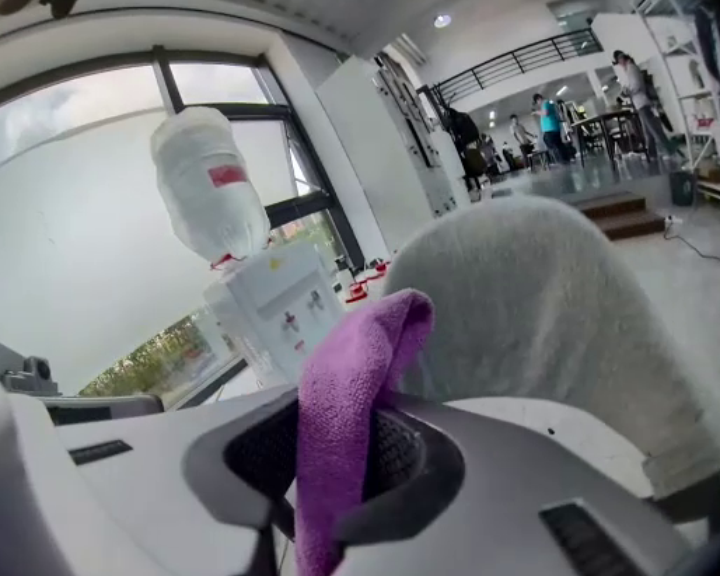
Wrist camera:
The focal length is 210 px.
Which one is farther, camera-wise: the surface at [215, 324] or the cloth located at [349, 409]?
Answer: surface at [215, 324]
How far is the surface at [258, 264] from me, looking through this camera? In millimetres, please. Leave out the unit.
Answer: 491
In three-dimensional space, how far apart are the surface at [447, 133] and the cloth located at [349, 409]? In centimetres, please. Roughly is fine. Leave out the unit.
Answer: 270
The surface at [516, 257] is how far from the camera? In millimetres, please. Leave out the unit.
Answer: 222
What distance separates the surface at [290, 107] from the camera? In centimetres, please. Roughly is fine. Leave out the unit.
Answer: 136
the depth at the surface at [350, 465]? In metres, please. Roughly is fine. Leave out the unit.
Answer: 0.08
